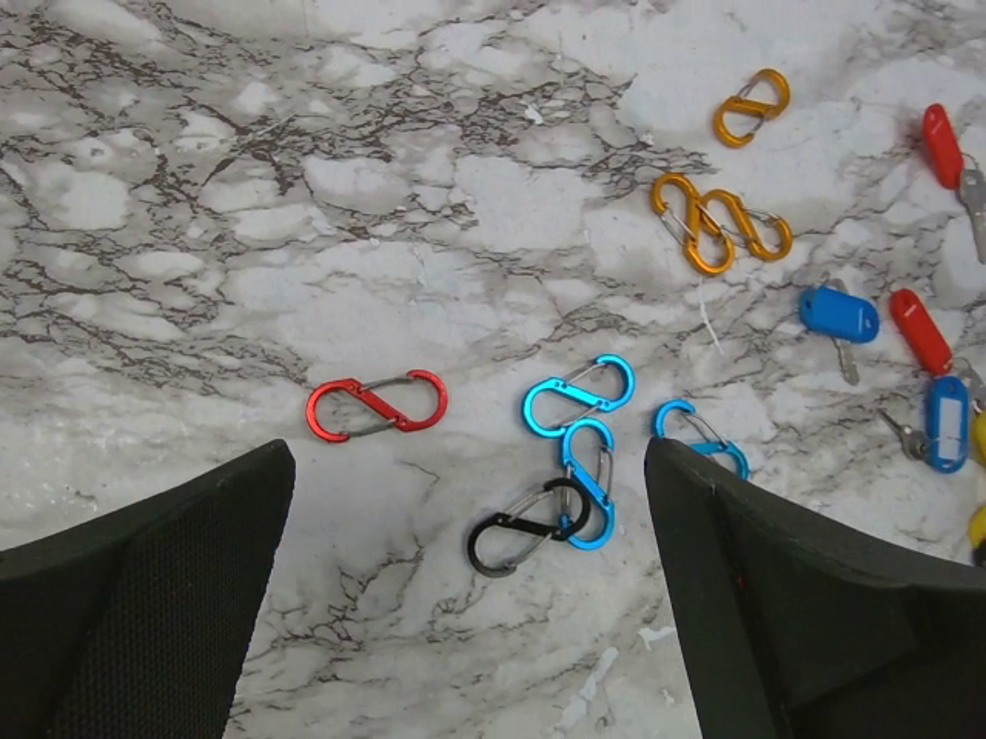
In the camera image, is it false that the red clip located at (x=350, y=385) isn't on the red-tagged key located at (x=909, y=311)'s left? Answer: yes
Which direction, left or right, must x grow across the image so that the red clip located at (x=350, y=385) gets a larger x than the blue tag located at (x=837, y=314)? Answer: left
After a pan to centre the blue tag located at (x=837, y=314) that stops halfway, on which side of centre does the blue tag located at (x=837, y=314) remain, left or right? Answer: right
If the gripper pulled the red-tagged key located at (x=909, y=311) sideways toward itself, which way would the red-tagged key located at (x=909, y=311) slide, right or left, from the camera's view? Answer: left
